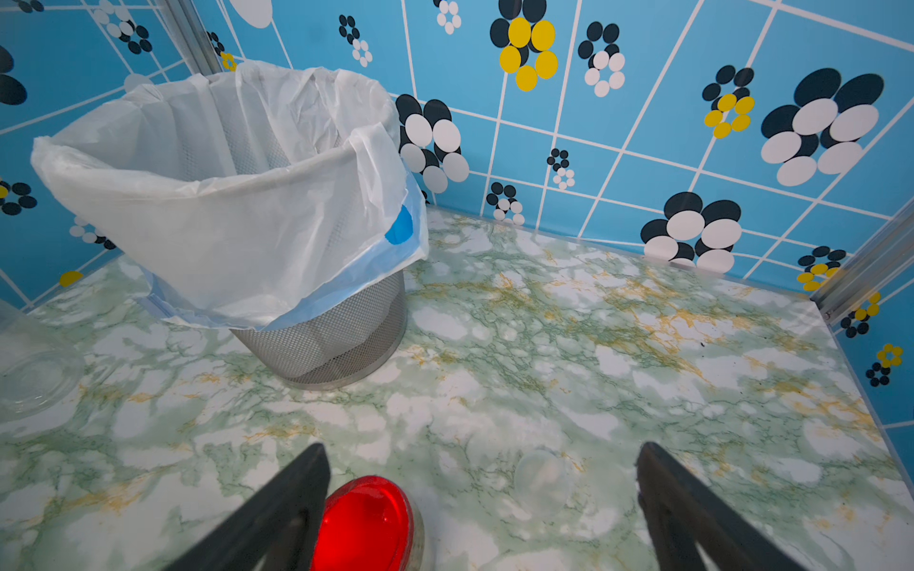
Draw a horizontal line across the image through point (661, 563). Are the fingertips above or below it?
Above
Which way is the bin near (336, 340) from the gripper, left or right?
Left
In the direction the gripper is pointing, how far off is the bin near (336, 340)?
212 mm
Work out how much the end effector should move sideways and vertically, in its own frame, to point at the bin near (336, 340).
Left: 150 mm, down: 118 mm
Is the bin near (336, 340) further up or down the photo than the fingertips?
Up
